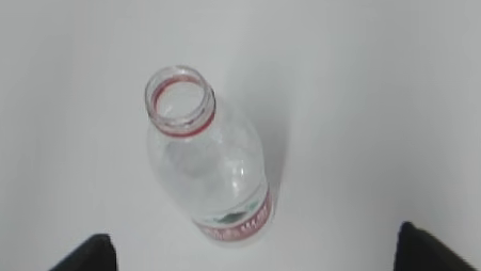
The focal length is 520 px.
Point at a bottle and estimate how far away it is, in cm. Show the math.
Location: (210, 161)
Opposite edges: (162, 186), (249, 120)
Size in pixels = √((249 − 162)² + (186 − 120)²) = 109 px
Physical size ≈ 6.4 cm
Distance = focal length × physical size ÷ size in pixels = 520 × 6.4 ÷ 109 = 30.5 cm
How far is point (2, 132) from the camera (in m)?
0.484
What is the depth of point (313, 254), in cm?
42.3
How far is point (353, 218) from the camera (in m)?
0.430
